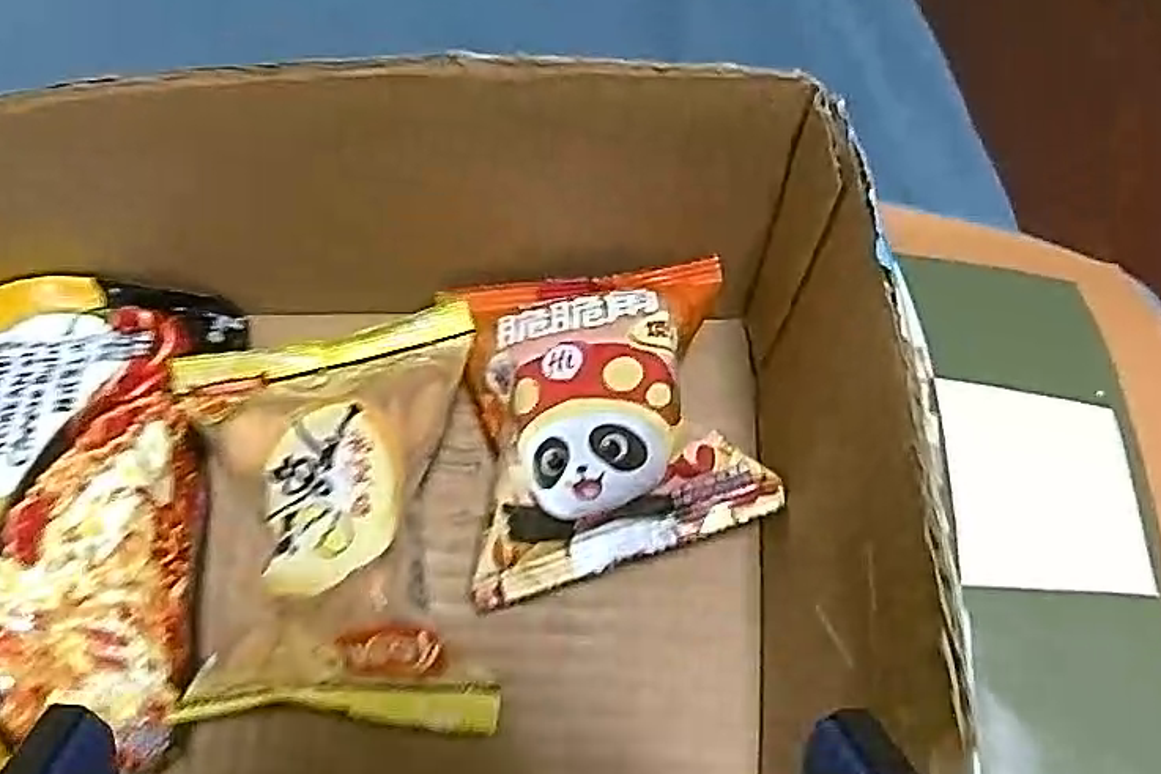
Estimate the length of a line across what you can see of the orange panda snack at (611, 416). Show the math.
Physical size ≈ 8.2 cm
Edge pixels: (594, 277), (630, 560)
Size in the image = sqrt((630 - 594)^2 + (560 - 277)^2) = 285 px
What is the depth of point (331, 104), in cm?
23.8
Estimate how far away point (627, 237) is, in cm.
27.4
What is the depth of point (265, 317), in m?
0.322
